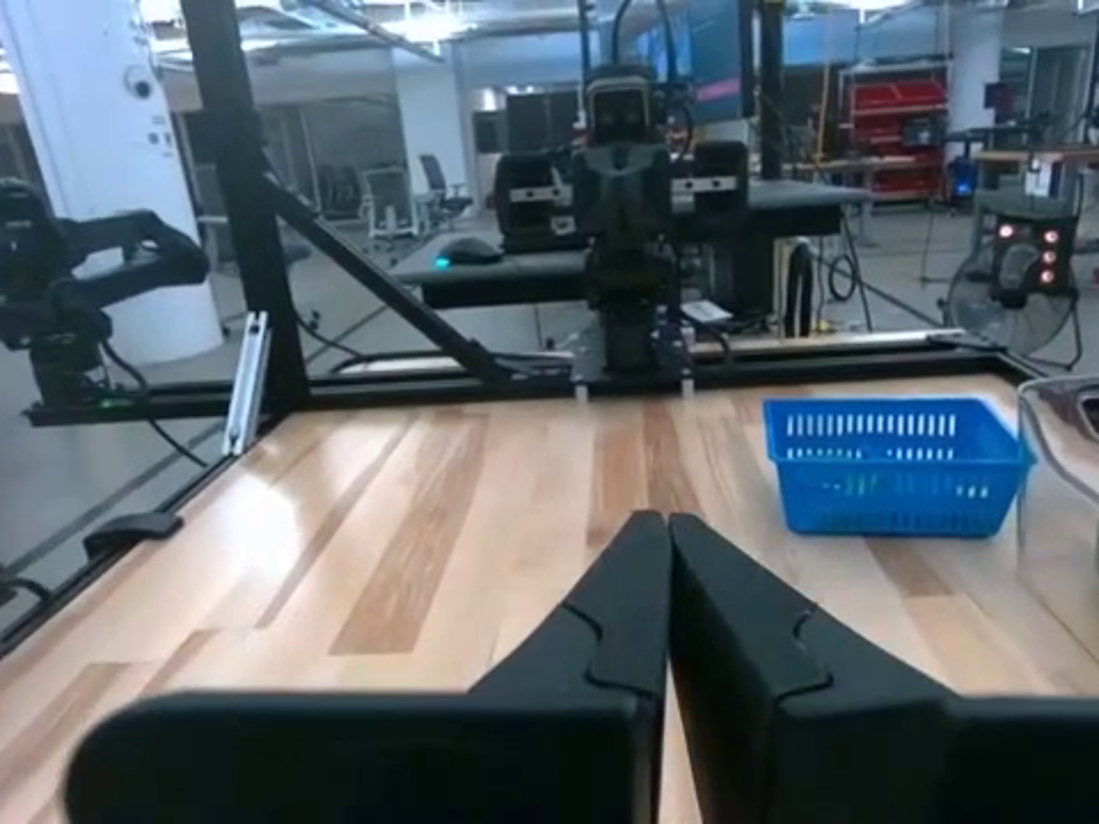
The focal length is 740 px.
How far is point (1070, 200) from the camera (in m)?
3.65
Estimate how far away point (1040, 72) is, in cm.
420.5
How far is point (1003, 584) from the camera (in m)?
0.41
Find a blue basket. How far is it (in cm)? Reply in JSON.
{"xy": [898, 465], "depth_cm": 44.4}
